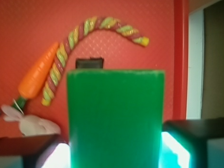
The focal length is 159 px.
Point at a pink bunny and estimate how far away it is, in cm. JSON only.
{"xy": [36, 124], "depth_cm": 22.8}
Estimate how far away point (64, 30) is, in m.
0.233
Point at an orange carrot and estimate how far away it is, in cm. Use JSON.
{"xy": [37, 74], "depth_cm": 22.2}
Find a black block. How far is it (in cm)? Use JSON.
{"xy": [89, 63], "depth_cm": 22.4}
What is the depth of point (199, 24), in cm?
25.7
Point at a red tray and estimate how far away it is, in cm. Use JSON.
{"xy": [181, 43], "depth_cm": 24.3}
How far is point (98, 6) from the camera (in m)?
0.232
